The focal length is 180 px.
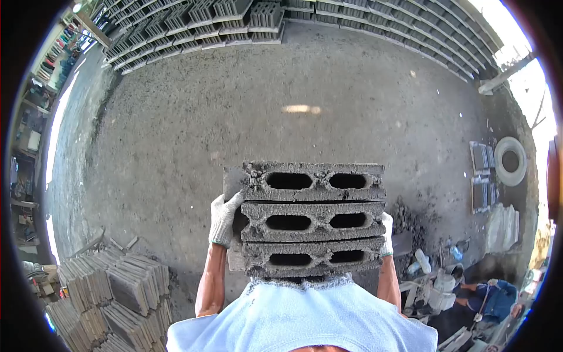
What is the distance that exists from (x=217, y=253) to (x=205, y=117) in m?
1.34

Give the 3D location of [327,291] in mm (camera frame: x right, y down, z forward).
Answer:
(76, 202, 272)

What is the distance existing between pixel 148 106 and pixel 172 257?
60.42 inches

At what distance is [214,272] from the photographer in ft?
1.19

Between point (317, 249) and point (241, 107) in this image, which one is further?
point (241, 107)

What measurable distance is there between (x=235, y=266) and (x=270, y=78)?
149.4cm

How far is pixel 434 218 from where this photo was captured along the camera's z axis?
1.33 m

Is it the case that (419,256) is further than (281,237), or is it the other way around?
(419,256)

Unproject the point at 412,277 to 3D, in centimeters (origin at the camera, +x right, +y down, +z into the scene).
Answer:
(121.4, 94.6, 120.6)

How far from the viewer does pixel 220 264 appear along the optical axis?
15.20 inches

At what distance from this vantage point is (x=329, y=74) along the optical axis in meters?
1.42

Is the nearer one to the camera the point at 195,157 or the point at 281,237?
the point at 281,237

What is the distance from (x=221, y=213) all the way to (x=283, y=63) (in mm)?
1530

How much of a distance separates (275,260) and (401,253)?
4.769ft

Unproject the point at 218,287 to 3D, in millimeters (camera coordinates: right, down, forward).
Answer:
(-159, 259, 353)

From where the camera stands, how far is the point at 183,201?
1.30m

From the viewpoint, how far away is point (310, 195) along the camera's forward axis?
32.7 centimetres

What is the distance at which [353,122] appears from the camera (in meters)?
1.38

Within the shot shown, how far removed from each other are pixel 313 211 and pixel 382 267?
0.29m

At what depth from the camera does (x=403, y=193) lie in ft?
4.31

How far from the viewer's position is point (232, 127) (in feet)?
4.55
